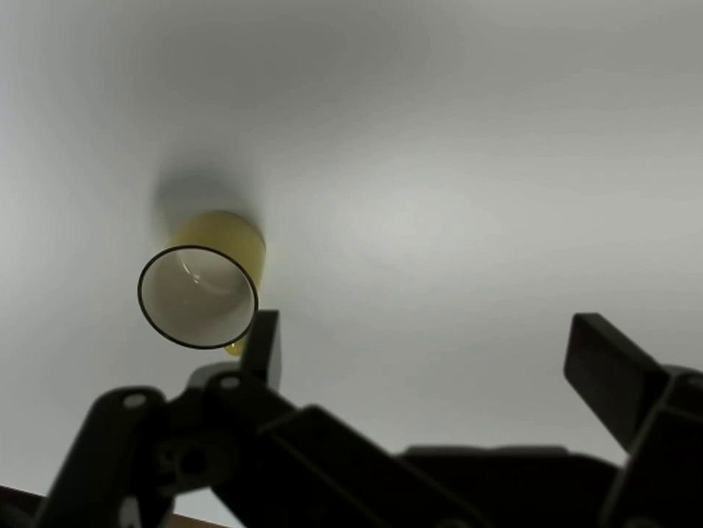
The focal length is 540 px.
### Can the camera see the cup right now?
Yes.

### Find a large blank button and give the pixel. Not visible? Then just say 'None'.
None

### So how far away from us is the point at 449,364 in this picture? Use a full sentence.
The point at 449,364 appears at a camera distance of 55.8 centimeters.

